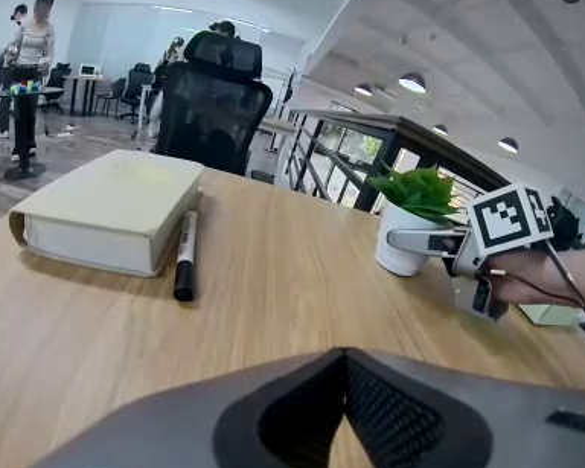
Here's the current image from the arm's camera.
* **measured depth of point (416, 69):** 4.22 m.
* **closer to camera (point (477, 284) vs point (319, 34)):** Point (477, 284).
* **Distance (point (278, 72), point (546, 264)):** 5.36 m.
